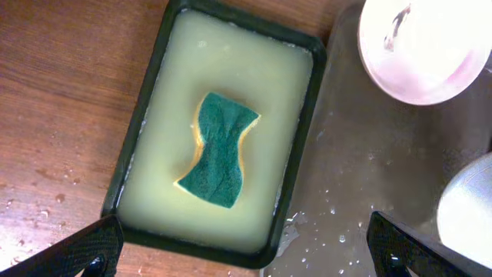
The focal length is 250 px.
Operator: Which lateral side of the brown tray located at column 354, row 208, as seen in the photo, are the fingertips on?
Robot: left
Operator: Name the horizontal direction in the image that the small tray located at column 296, row 162 should be moved to align with the gripper.
Robot: left
Operator: Is the gripper to the right or left of the sponge in the image?
Robot: right
Operator: Vertical direction only, in the image: which way is the brown tray located at column 354, row 208 from the small tray located at column 296, row 162, up or down?
Robot: down
Operator: Looking from the brown tray located at column 354, row 208 in the image, is the sponge up or down?
Robot: up
